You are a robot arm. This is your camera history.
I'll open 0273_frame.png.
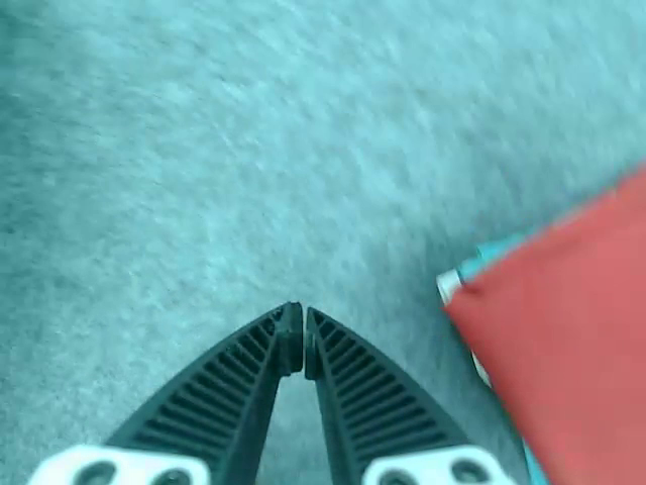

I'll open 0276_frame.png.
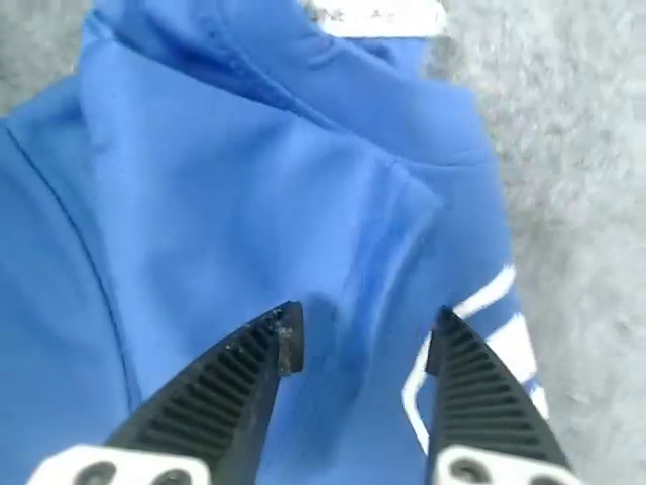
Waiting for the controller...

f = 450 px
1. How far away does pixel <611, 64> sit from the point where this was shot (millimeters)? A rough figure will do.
145
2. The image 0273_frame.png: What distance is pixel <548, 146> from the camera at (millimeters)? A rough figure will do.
289
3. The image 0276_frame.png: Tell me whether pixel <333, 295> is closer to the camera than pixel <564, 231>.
Yes.
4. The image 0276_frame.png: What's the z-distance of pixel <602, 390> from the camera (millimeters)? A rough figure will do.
169
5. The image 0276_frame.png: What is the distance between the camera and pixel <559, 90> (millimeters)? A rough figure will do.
144
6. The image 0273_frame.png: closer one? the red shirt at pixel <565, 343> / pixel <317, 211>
red shirt at pixel <565, 343>
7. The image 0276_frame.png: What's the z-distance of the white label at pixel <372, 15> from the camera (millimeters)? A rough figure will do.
131
